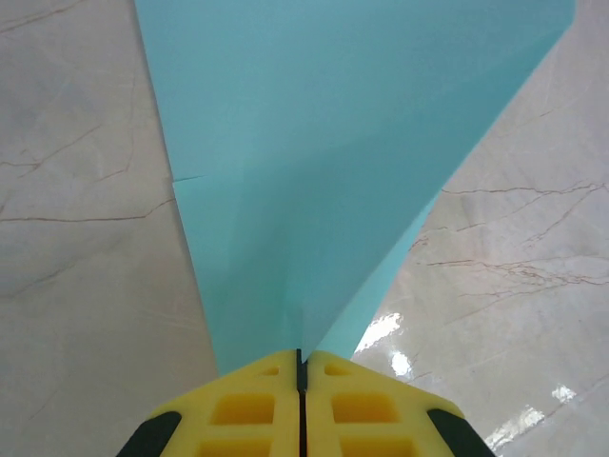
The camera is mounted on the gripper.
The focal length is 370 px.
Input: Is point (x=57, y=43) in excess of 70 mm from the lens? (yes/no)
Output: yes
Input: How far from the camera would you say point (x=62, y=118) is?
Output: 87 mm, roughly.
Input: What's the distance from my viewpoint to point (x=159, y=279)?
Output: About 93 mm from the camera.
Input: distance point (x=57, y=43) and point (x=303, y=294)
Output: About 87 mm.
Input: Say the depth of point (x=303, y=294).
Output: About 106 mm from the camera.
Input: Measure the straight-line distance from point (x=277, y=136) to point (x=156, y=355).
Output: ~65 mm
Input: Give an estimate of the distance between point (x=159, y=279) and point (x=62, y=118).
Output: 44 mm
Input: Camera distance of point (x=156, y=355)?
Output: 93 mm, roughly.
